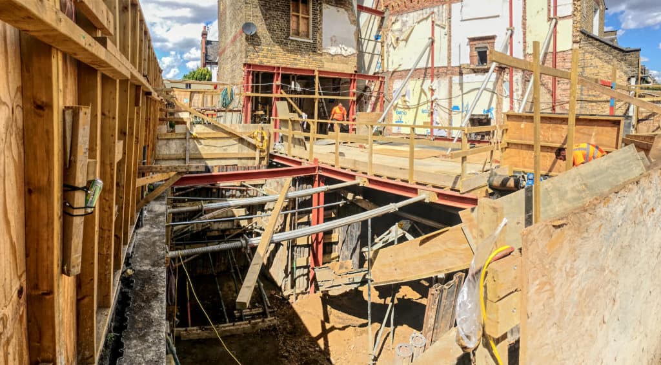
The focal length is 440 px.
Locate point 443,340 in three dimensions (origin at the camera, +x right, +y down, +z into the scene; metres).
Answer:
(1.15, 1.61, 4.45)

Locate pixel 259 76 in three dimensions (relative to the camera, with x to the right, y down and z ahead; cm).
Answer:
(-318, -472, 1952)

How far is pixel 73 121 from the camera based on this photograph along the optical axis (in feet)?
6.25

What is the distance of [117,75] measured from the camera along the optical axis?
9.12 ft

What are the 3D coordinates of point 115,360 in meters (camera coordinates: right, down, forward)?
(-1.42, 1.18, 2.89)

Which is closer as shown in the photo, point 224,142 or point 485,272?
point 485,272

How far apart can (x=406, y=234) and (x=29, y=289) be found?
856 cm

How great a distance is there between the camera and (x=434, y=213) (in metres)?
10.4

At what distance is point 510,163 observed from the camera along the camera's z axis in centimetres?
757

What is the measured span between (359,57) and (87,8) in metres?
22.8

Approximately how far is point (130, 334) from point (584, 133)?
22.6 ft

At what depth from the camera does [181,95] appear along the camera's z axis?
2364 cm

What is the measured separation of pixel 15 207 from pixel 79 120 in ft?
1.58

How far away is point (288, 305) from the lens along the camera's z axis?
437 inches

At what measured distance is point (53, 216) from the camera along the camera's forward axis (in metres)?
1.73

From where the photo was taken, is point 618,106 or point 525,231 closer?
point 525,231

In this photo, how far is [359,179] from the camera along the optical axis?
9.42 meters

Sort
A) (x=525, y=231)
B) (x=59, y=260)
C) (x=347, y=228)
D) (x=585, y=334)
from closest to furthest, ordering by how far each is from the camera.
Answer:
1. (x=59, y=260)
2. (x=525, y=231)
3. (x=585, y=334)
4. (x=347, y=228)

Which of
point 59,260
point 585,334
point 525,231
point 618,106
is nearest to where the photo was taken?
point 59,260

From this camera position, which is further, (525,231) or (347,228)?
(347,228)

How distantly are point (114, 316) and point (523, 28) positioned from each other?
21.1m

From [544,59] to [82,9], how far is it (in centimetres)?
2113

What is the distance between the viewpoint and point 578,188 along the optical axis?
13.8ft
